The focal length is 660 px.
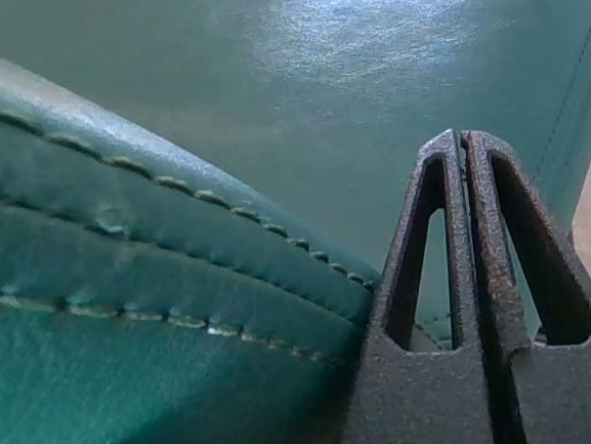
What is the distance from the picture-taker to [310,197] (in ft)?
0.701

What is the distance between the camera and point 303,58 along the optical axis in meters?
0.264

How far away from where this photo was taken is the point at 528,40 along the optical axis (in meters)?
0.230

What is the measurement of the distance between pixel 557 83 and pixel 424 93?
0.047m

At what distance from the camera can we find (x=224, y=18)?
30.1 cm

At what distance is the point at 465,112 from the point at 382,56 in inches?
1.91

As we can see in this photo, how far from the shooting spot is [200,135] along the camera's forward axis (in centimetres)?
25.1

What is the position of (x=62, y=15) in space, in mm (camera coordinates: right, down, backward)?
(-114, -103, -344)

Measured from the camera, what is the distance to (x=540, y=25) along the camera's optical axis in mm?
234

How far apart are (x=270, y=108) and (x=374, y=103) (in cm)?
4.0

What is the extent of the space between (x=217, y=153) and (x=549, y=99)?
118mm

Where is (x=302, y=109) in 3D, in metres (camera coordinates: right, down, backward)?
(0.003, -0.042, -0.244)

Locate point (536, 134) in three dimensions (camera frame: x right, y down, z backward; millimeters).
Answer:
(78, -28, -204)

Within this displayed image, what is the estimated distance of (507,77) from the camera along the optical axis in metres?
0.220

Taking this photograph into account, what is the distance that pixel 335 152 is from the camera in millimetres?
224

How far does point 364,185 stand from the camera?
0.210 m
